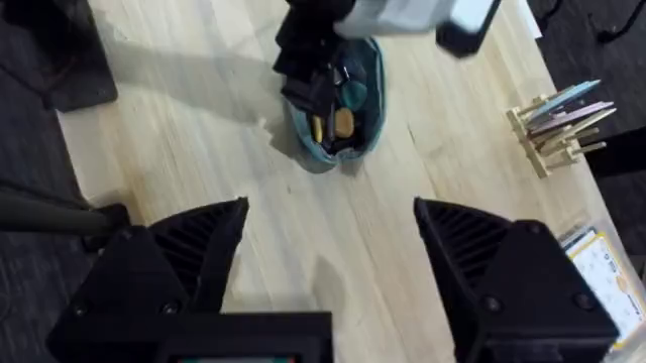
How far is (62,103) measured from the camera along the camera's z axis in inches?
17.57

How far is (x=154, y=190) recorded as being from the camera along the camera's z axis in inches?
18.28

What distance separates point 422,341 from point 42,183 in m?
1.231

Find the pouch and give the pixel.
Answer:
(338, 101)

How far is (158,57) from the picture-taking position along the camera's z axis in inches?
19.48

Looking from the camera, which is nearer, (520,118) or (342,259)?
(342,259)

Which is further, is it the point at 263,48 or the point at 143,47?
the point at 263,48

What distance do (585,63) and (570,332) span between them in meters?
2.203

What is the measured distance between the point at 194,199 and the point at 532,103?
58.2 cm

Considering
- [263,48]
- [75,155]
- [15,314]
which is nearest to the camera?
[75,155]

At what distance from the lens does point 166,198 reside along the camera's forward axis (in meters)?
0.466

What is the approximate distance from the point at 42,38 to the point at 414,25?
0.438 m

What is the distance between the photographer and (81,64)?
18.05 inches

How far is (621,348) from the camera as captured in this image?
0.561 meters

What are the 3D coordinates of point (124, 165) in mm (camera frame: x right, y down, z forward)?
(-253, -13, 460)

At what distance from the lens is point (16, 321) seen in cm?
106.7

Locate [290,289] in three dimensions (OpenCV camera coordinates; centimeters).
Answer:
(-4.9, 15.0, 48.5)

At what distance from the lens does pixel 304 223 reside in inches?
19.93
